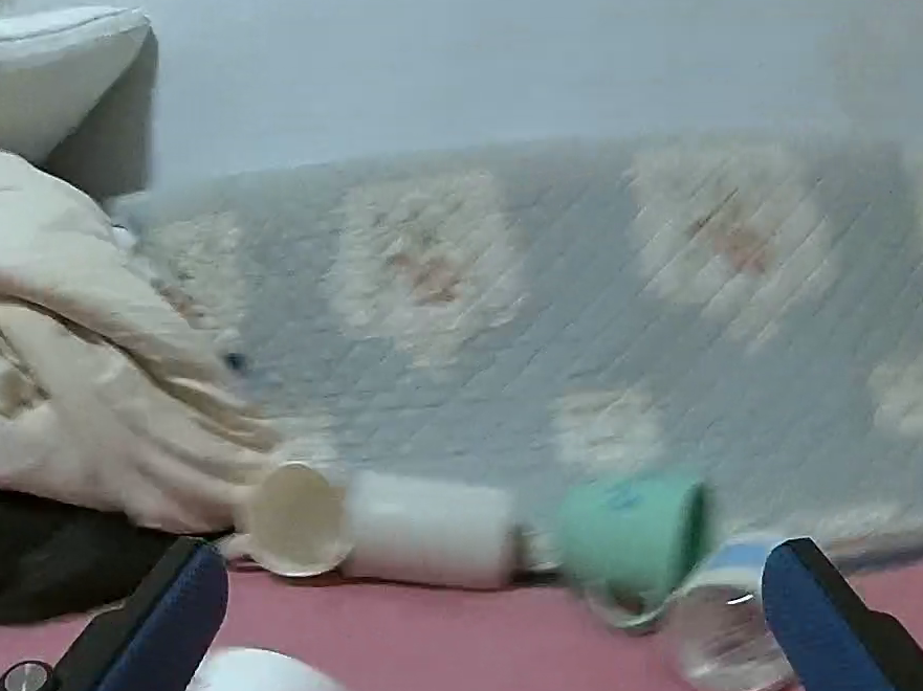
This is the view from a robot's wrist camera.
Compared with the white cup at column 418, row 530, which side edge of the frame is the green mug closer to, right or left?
Right.
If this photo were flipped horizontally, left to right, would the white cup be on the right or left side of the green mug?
Right.
